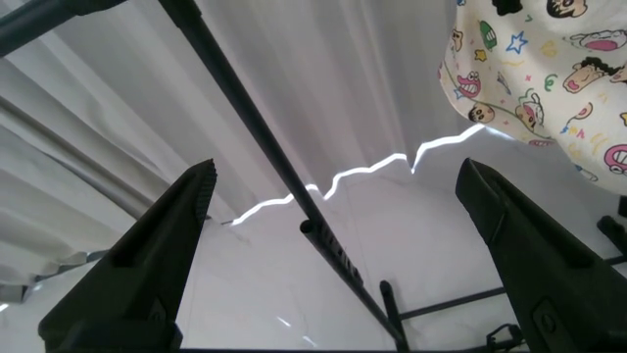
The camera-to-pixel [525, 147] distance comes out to 122 centimeters.
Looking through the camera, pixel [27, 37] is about 29 centimeters away.
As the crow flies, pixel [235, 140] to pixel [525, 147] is 114 centimeters.
